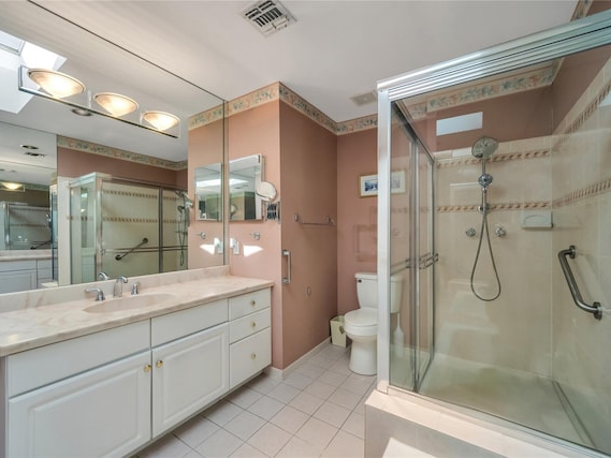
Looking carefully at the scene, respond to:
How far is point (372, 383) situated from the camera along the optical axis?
82.9 inches

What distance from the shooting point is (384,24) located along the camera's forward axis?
1554 millimetres

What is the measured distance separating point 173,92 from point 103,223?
116cm

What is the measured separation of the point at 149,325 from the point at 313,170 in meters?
1.87

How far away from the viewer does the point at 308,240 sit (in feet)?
8.12

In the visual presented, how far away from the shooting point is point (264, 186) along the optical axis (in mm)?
2138

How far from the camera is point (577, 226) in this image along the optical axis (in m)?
1.58

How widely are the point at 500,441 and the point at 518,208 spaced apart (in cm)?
169

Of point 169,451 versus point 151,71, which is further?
point 151,71

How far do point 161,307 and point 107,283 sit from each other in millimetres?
550

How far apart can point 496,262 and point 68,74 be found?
324cm

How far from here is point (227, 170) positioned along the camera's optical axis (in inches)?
95.0

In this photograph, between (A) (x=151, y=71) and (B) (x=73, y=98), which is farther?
(A) (x=151, y=71)

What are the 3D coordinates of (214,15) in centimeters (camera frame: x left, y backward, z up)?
(51, -141, 119)

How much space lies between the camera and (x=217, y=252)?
93.3 inches

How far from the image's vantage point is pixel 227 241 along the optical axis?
2405 millimetres

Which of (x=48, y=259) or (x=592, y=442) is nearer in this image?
(x=592, y=442)

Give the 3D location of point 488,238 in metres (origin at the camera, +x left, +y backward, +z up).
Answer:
(-1.46, -2.15, -0.08)

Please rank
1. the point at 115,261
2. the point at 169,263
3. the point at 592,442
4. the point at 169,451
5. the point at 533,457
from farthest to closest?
the point at 169,263 → the point at 115,261 → the point at 169,451 → the point at 592,442 → the point at 533,457

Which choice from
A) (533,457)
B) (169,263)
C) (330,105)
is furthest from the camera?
(330,105)

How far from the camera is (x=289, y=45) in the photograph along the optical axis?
168cm

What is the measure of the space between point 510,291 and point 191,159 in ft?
9.27

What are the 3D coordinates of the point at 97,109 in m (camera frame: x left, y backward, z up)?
(1.36, -1.62, 0.78)
